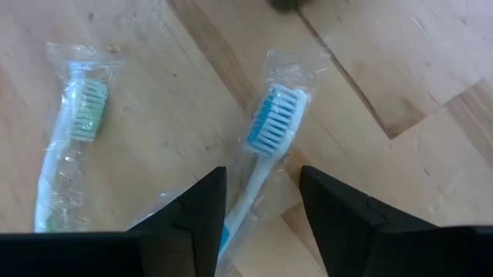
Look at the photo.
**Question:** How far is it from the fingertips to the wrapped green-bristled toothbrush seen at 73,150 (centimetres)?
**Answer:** 9.7 centimetres

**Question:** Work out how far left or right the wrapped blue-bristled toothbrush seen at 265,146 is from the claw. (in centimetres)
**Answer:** 0.2 centimetres to the left

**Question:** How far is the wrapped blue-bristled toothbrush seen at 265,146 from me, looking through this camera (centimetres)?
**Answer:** 10.9 centimetres

